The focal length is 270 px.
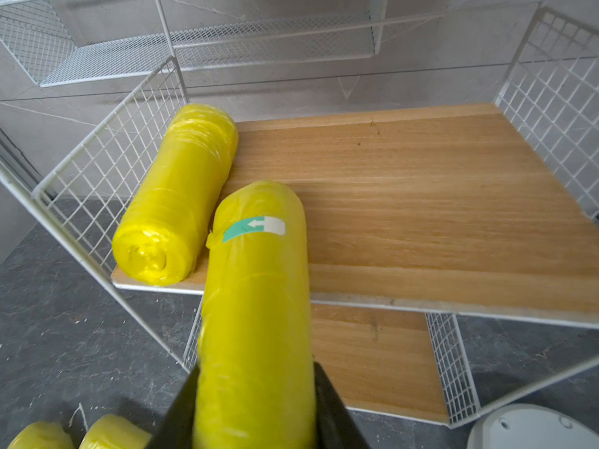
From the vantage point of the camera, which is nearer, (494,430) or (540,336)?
(494,430)

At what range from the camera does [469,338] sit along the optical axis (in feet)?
1.272

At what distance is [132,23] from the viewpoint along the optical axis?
1.149 feet

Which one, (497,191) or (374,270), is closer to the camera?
(374,270)

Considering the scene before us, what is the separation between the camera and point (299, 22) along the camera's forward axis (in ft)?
1.085

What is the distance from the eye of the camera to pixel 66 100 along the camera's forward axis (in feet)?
1.450

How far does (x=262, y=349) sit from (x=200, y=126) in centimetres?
16.8

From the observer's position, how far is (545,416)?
292 mm

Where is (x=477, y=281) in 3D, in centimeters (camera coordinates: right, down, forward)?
(9.2, 2.8, 15.5)

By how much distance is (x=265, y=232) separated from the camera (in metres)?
0.099

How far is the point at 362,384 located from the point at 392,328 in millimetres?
82

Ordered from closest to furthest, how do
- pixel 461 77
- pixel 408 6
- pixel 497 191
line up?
pixel 497 191
pixel 408 6
pixel 461 77

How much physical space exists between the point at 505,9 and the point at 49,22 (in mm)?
576

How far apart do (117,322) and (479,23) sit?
630 mm

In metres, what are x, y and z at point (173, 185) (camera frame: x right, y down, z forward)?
(-0.075, -0.022, 0.148)

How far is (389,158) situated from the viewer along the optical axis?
227 millimetres

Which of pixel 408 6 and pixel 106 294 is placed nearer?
pixel 408 6

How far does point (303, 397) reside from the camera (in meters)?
0.070

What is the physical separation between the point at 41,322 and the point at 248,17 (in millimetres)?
557

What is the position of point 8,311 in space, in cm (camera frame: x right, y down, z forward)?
(-52.4, 14.7, 40.7)

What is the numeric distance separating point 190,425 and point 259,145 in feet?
0.736

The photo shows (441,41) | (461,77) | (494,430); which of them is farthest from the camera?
(461,77)

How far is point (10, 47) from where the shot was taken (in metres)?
0.268
